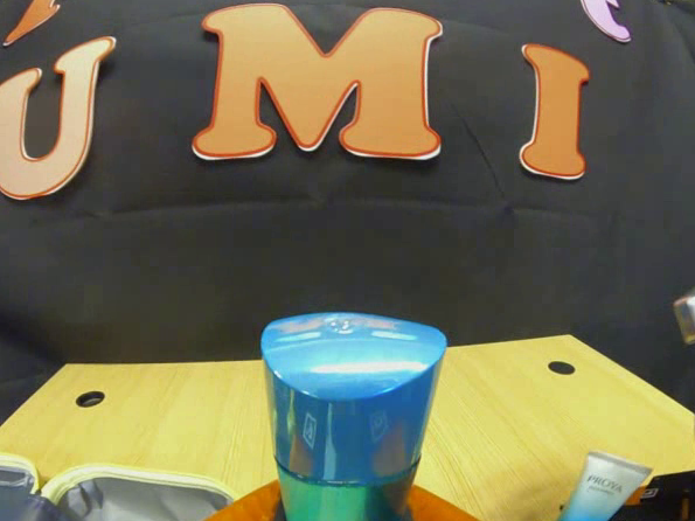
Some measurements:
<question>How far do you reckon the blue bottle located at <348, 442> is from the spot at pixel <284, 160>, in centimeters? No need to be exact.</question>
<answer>Roughly 55 centimeters.</answer>
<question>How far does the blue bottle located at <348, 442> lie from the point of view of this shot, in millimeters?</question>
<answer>The camera is 73 millimeters from the blue bottle located at <348, 442>.</answer>
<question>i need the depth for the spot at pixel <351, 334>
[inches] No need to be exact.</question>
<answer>Estimated at 4 inches.</answer>
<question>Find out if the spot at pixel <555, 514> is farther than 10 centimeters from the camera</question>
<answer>Yes.</answer>
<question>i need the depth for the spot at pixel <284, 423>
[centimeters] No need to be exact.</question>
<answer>About 8 centimeters from the camera.</answer>
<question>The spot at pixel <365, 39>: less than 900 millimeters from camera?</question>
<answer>Yes.</answer>
